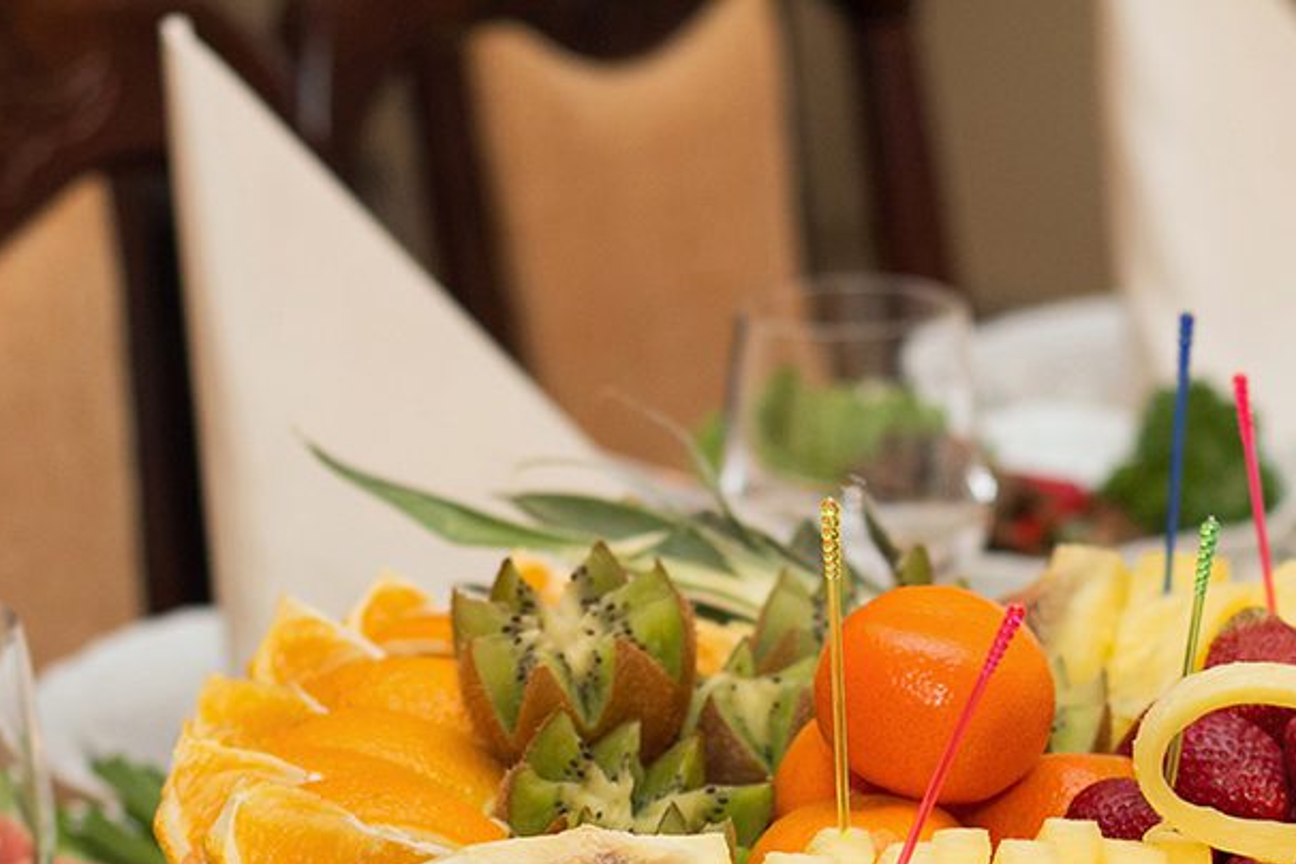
- Let me know the depth of the folded white napkin @ column 321, row 368. Answer in meters.
- approx. 1.44 m
